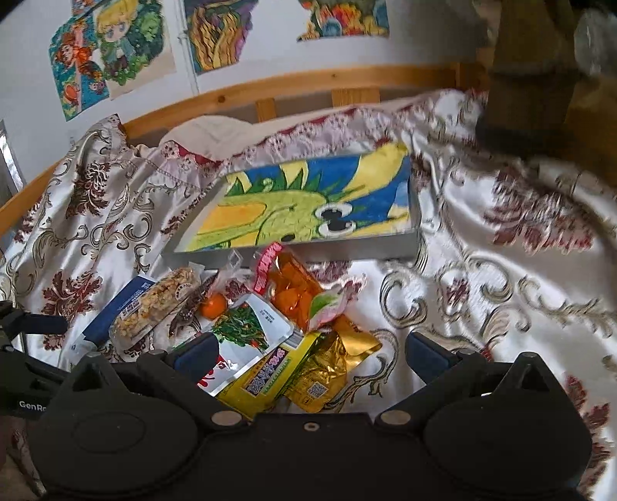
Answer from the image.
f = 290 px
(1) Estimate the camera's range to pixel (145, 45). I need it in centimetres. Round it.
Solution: Roughly 53 cm from the viewpoint.
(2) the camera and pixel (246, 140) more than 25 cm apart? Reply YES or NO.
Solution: YES
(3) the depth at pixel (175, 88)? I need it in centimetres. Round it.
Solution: I'd estimate 64 cm.
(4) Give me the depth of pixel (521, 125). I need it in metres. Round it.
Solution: 0.27 m from the camera.
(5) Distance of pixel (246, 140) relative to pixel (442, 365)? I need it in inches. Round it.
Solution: Straight line: 26 in.
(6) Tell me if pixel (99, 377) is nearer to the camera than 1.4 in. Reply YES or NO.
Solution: NO
